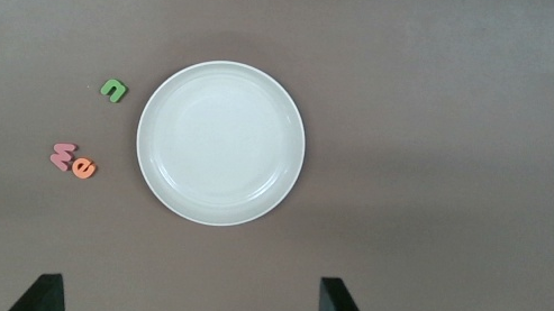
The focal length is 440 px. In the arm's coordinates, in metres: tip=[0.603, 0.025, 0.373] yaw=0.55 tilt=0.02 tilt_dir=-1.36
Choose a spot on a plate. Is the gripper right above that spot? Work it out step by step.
Plate: pixel (219, 133)
Where the gripper would land: (213, 138)
Error right in the picture ≈ 0.007 m
Error up in the picture ≈ 0.006 m
Picture right, in the arm's axes = (cos(yaw), sin(yaw)) = (cos(0.55), sin(0.55)) = (0.853, 0.523)
Picture up, in the arm's axes = (-sin(yaw), cos(yaw)) = (-0.523, 0.853)
Move = error right · picture right + error up · picture up = 0.007 · (0.853, 0.523) + 0.006 · (-0.523, 0.853) = (0.003, 0.009) m
New position = tip + move = (0.603, 0.025) + (0.003, 0.009) = (0.606, 0.034) m
Distance to move = √(0.003² + 0.009²) = 0.009 m
Lined up (within 0.02 m)? 0.009 < 0.02, so yes
